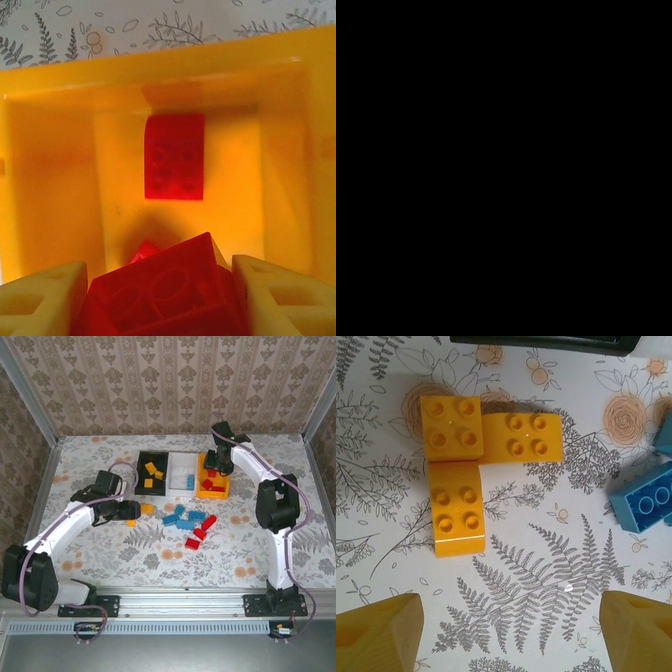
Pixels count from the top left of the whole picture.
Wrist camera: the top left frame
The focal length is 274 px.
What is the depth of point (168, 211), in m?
0.167
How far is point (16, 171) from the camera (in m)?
0.101
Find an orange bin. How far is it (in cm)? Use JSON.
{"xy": [157, 56], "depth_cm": 8.7}
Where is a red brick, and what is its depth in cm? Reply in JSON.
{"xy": [171, 276], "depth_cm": 8.3}
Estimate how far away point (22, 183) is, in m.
0.104
